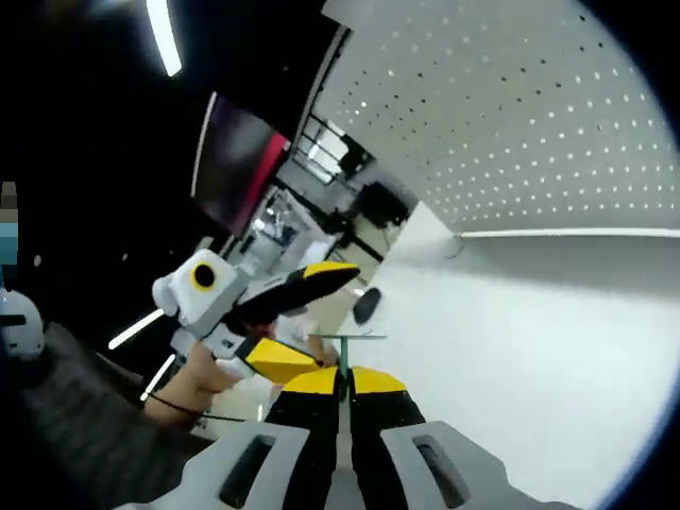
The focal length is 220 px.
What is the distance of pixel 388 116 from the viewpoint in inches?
10.16

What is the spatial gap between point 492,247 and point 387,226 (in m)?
2.46

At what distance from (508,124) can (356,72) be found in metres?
0.19

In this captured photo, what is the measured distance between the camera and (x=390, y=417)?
6.1 centimetres

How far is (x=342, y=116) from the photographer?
1.003 ft

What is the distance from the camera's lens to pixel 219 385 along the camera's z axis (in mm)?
208

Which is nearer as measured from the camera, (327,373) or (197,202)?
(327,373)

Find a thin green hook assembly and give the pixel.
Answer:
(343, 351)

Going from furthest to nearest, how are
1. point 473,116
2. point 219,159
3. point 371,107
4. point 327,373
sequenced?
point 219,159 > point 371,107 > point 473,116 > point 327,373

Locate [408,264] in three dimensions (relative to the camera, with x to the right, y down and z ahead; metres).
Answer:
(0.154, 0.003, 0.527)

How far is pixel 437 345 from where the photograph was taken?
0.31 m

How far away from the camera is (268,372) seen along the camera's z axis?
0.14 meters

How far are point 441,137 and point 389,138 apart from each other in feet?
0.29

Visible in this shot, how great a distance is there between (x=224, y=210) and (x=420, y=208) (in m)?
0.78

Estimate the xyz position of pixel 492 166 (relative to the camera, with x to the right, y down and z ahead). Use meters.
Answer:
(0.188, -0.123, 0.221)

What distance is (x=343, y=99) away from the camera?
0.27 m

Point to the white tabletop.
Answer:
(531, 361)

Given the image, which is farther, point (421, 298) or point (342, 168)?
point (342, 168)

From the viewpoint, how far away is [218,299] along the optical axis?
18.7cm
